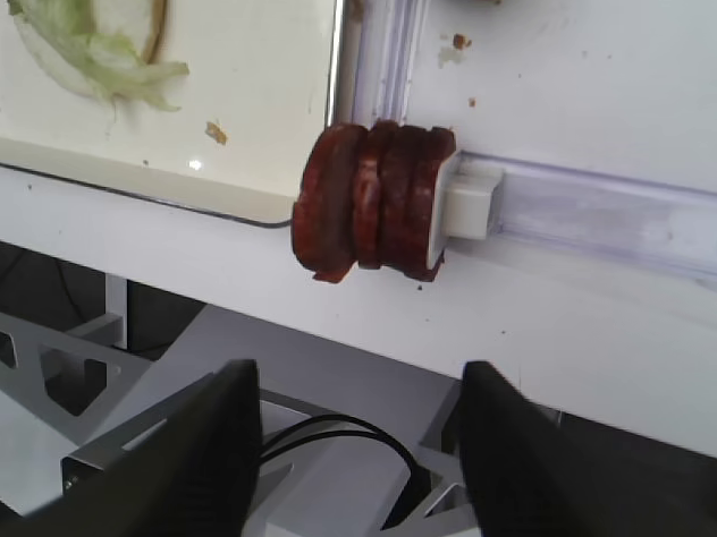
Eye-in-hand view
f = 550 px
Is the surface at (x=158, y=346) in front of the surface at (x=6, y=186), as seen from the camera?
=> No
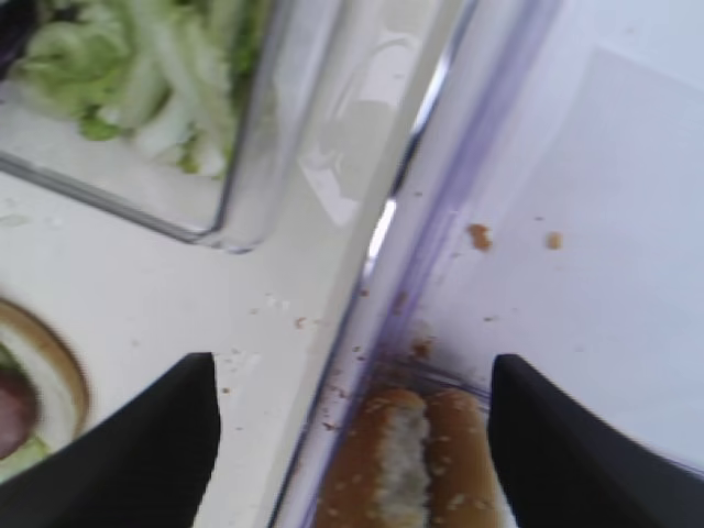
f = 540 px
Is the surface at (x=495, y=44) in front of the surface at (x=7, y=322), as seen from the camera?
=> Yes
